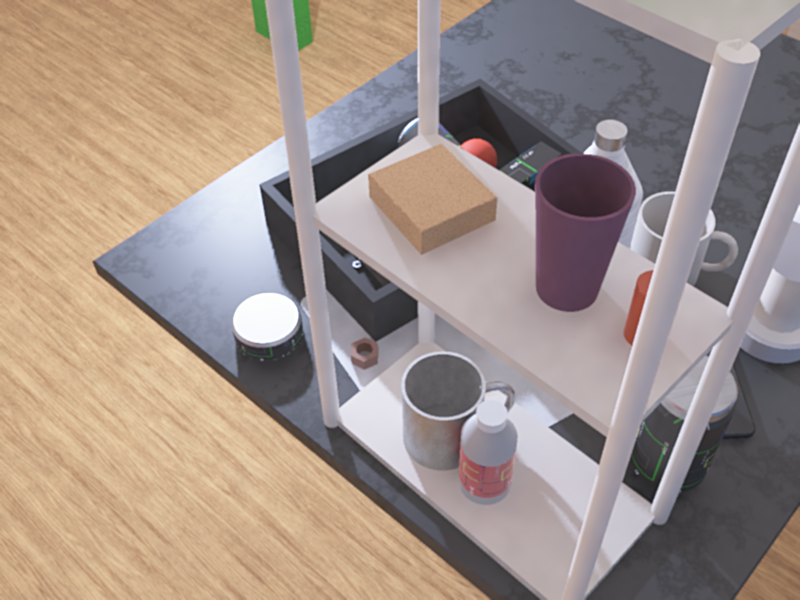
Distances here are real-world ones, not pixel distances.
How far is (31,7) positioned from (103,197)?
1.035 m

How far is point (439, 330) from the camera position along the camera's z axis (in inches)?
45.29

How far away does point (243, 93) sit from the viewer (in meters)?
2.759

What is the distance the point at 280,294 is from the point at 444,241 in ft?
1.497

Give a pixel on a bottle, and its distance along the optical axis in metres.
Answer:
[487,454], 0.908 metres

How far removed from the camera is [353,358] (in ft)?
3.631

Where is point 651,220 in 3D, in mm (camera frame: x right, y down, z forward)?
(325, -103, 1198)

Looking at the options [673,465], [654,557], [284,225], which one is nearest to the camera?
[673,465]

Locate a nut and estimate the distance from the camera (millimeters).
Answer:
(363, 347), 1125 millimeters

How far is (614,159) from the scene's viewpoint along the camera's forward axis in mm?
923

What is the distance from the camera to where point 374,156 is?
4.297ft

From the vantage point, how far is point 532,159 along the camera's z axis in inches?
48.09

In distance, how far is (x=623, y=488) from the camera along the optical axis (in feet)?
3.243

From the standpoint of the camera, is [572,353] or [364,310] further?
[364,310]

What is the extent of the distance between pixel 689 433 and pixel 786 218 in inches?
10.76

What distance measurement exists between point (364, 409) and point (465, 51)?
739 mm

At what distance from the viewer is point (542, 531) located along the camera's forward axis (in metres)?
0.957

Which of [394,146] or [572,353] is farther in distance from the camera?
[394,146]

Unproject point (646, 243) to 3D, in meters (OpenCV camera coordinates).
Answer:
(0.303, -0.069, 1.138)
